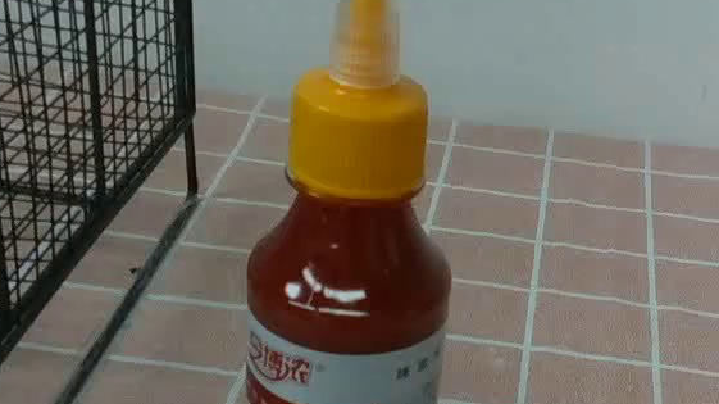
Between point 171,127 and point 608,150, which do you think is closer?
point 171,127

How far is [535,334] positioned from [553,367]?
0.022m

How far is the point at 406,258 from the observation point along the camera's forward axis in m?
0.275

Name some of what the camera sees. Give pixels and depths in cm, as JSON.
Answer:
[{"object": "red sauce bottle", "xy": [346, 350], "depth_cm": 27.1}]

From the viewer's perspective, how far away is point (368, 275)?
0.269m

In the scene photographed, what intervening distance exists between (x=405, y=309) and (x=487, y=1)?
0.339 metres

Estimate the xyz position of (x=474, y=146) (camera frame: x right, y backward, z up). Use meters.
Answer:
(0.059, -0.593, 0.028)

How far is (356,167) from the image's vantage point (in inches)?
10.22

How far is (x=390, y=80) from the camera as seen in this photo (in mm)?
266

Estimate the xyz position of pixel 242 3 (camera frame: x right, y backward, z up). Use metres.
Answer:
(-0.058, -0.604, 0.099)

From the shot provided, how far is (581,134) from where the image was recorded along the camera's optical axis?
60.9 centimetres

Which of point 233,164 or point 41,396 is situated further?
point 233,164

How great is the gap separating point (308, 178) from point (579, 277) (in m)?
0.243

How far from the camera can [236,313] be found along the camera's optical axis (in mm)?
452

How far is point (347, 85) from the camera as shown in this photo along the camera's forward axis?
26.3cm

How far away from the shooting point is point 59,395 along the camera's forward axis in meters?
0.403

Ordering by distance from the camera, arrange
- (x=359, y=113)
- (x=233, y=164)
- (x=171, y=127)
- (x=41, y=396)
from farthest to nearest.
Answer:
(x=233, y=164), (x=171, y=127), (x=41, y=396), (x=359, y=113)

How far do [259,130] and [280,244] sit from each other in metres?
0.322
